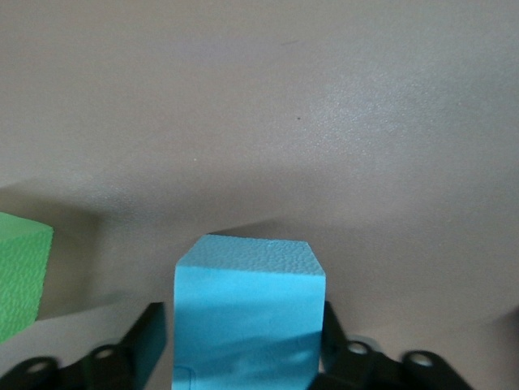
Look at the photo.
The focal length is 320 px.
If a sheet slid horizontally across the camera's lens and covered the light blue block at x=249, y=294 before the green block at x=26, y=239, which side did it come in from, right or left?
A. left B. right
B
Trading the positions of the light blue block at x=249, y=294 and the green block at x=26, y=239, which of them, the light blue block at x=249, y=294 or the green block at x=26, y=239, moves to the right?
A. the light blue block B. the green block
B
